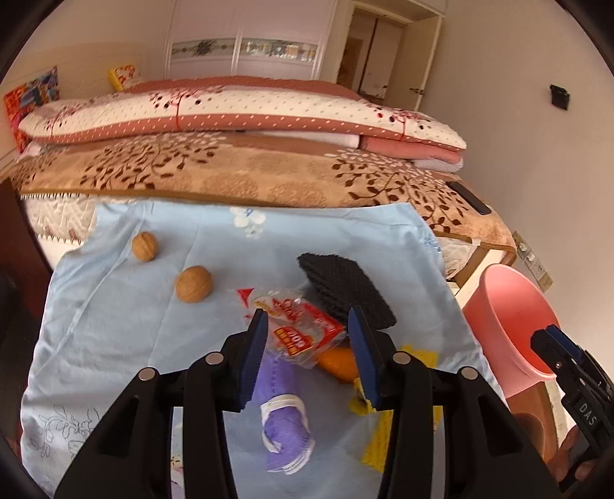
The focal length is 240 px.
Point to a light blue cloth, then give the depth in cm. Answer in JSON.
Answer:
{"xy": [115, 307], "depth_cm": 17.7}

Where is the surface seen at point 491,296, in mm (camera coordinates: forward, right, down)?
(336, 341, 80)

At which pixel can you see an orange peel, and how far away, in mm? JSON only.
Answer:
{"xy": [339, 362], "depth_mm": 180}

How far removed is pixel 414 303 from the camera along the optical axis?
10.46 inches

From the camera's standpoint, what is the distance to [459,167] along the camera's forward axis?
2.169ft

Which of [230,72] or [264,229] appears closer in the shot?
[264,229]

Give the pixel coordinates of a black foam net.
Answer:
[345,288]

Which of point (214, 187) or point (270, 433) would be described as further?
point (214, 187)

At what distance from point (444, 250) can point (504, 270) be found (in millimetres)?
213

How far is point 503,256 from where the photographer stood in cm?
52.2

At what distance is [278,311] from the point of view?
17.8 centimetres

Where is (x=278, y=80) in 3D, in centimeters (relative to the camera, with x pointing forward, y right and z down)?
(122.4, -19.2, -111.4)

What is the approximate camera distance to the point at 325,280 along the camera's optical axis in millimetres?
220

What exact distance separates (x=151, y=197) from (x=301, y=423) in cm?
44.0

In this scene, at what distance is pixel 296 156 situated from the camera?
49.3 cm

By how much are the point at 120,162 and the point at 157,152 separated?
0.097 meters

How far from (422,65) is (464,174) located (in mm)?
1460

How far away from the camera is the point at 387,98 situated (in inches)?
105.94

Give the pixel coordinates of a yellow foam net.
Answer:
(383, 433)

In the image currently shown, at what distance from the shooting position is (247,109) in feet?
1.649

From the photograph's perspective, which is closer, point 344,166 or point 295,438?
point 295,438

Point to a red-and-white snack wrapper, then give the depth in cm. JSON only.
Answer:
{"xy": [295, 326], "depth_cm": 16.2}
